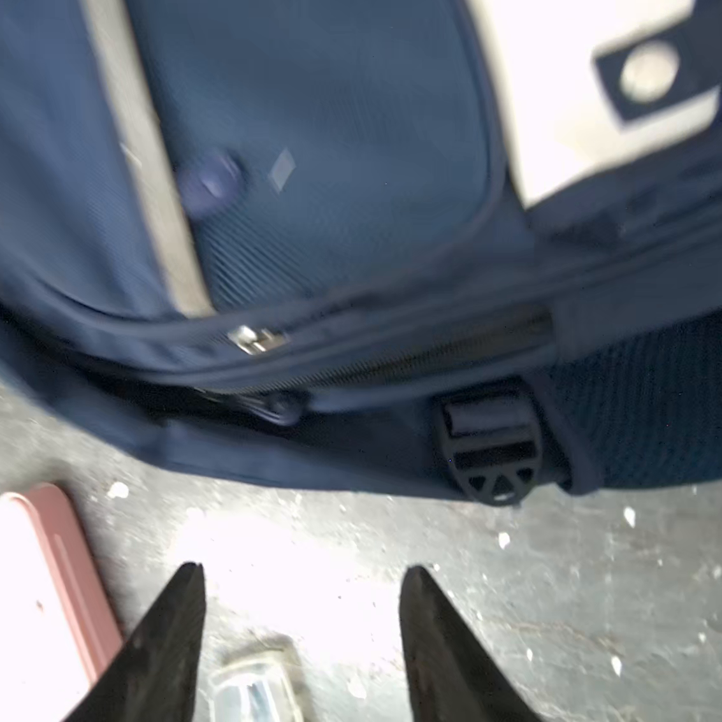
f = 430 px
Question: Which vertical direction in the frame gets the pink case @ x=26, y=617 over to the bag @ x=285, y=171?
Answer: up

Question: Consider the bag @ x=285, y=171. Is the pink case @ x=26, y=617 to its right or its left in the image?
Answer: left

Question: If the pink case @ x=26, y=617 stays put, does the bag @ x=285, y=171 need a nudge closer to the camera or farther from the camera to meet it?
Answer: farther

